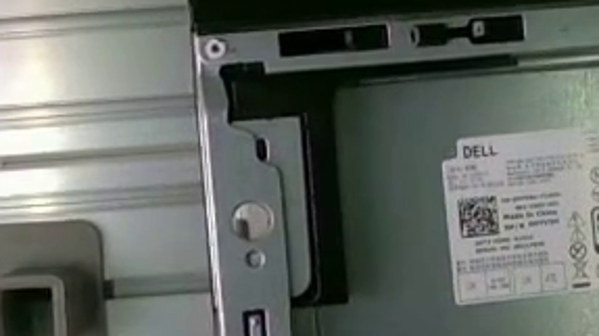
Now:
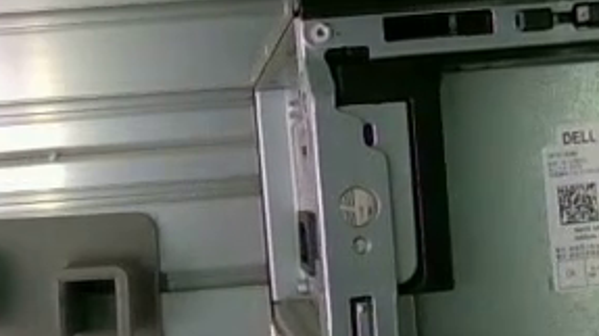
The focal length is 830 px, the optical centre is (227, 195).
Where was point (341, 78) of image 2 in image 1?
[235, 93]
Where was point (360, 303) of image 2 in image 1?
[252, 316]
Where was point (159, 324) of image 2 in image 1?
[103, 331]
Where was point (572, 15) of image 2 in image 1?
[468, 30]
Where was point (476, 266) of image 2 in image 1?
[377, 278]
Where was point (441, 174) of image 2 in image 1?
[336, 188]
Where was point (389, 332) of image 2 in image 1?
out of view
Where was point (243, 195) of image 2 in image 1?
[186, 202]
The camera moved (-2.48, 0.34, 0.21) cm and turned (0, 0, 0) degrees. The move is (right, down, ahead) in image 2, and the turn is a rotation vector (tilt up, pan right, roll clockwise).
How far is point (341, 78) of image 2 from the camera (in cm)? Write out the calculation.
Same point in image 1: (235, 93)
Lens distortion: small
Without the rotation = (235, 93) rotated by (0, 0, 0) degrees = (235, 93)
Parallax in x = 235 − 341 = -106 px
Pixels from centre = 235 − 227 = 8 px
Depth = (focal length × move right − pixels from centre × move ahead) / parallax = (830 × (-2.48) − 8 × 0.21) / (-106) = (-2058.4 − 1.68) / (-106) = -2060.08 / (-106) = 19.4 cm
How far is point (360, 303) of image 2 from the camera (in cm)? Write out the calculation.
Same point in image 1: (252, 316)
Lens distortion: small
Without the rotation = (252, 316) rotated by (0, 0, 0) degrees = (252, 316)
Parallax in x = 252 − 360 = -108 px
Pixels from centre = 252 − 227 = 25 px
Depth = (focal length × move right − pixels from centre × move ahead) / parallax = (830 × (-2.48) − 25 × 0.21) / (-108) = (-2058.4 − 5.25) / (-108) = -2063.65 / (-108) = 19.1 cm
